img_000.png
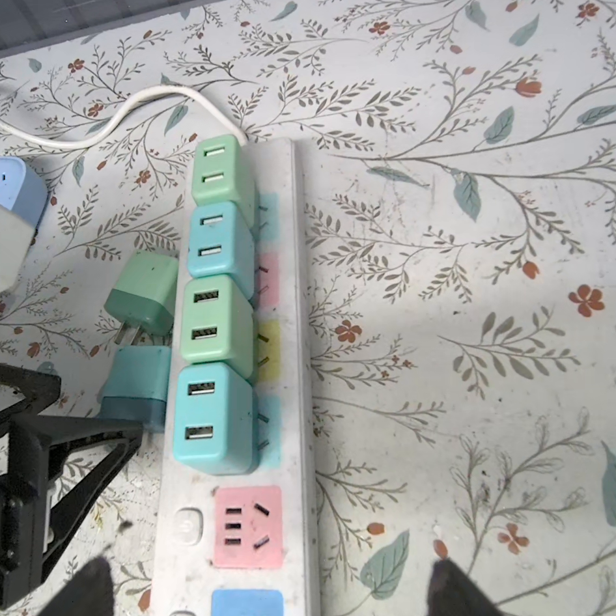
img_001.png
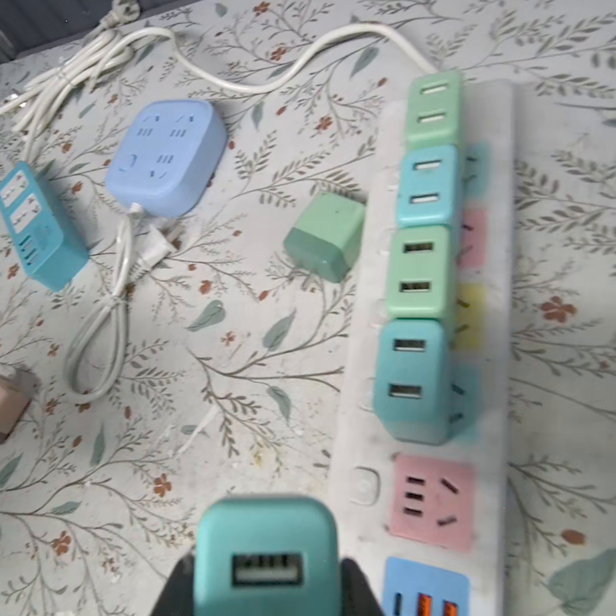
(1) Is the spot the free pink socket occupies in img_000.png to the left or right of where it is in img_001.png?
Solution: left
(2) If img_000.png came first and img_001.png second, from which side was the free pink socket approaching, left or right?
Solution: left
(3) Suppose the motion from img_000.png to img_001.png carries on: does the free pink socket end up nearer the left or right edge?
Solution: right
